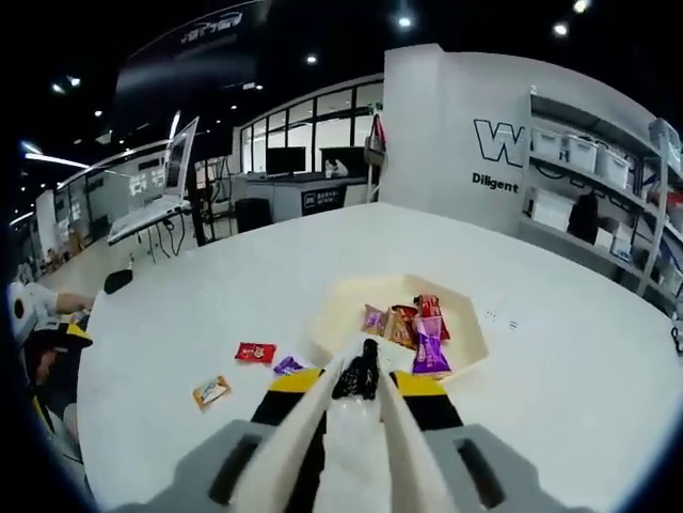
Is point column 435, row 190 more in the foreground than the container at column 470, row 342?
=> no
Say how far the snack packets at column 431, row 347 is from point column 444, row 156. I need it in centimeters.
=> 243.5 centimeters
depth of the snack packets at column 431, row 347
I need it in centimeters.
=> 21.5 centimeters
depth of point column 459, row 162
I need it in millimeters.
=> 2051 millimeters
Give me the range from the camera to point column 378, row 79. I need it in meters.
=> 2.421 meters
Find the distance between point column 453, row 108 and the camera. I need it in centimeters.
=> 179.6 centimeters
